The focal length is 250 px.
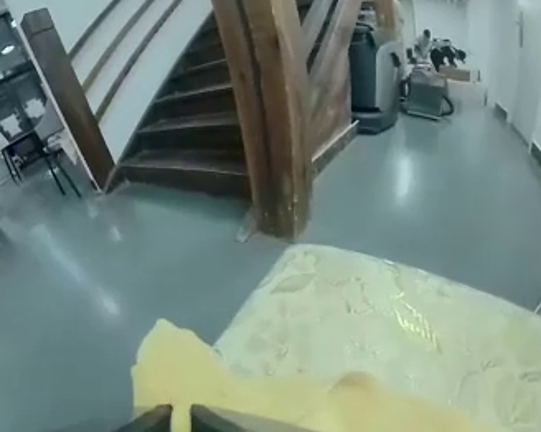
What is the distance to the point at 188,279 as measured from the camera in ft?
2.543

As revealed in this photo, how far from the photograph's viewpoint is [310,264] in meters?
0.187

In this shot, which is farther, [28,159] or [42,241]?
[28,159]

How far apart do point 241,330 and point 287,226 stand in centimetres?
73.2

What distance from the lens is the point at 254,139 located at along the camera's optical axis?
76.3 cm

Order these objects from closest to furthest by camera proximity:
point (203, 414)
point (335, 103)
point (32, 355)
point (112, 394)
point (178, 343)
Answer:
point (203, 414), point (178, 343), point (112, 394), point (32, 355), point (335, 103)

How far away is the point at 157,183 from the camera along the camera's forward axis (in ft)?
4.756

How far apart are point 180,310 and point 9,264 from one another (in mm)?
1369

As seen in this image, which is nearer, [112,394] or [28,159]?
[112,394]

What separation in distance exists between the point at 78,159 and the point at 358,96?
6.658 ft

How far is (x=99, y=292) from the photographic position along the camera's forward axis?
73.9cm

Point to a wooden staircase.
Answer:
[266, 51]

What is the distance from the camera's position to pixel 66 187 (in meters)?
1.742

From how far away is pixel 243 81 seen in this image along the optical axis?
677 mm

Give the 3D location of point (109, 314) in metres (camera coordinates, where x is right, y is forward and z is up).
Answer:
(-0.521, 0.654, -0.311)

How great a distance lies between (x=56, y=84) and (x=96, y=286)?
1.378 metres

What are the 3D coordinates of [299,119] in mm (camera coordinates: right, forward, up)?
(86, 729, 266)

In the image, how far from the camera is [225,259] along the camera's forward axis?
2.777 feet
